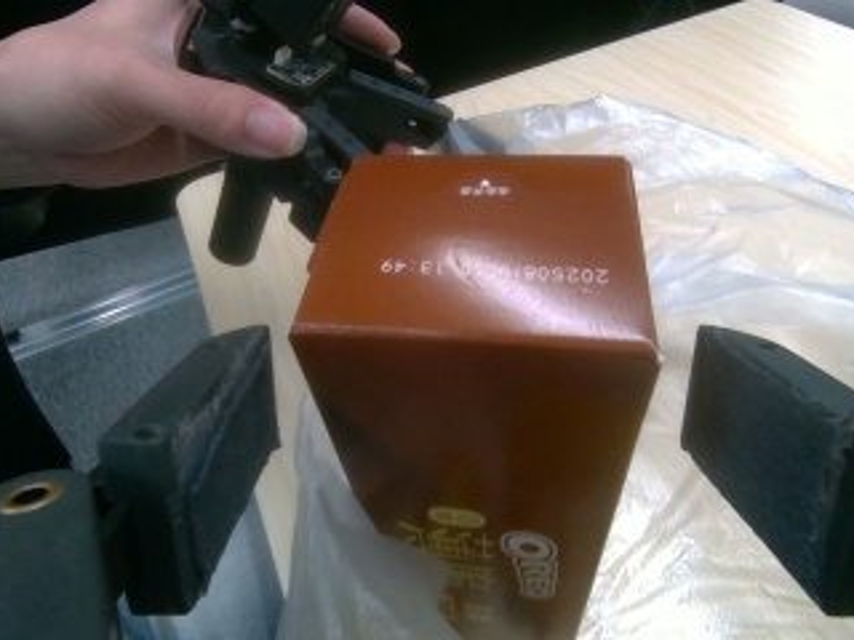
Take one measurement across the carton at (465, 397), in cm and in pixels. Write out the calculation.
True size: about 5.1 cm
Opposite edges: (316, 397), (649, 397)
Size in the image = 649 - 316 = 333 px
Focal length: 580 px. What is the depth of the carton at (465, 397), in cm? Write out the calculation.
Depth = focal length * true size / size in the image = 580 * 5.1 / 333 = 8.9 cm
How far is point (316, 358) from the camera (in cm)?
8.8
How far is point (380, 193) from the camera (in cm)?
10.2
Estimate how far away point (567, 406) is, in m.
0.086
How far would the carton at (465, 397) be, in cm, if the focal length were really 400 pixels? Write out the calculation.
Depth = focal length * true size / size in the image = 400 * 5.1 / 333 = 6.1 cm
